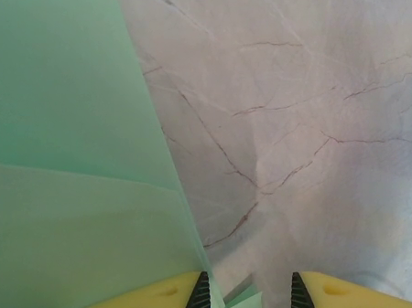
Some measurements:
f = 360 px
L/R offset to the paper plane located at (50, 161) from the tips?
Maybe 36mm to the left.
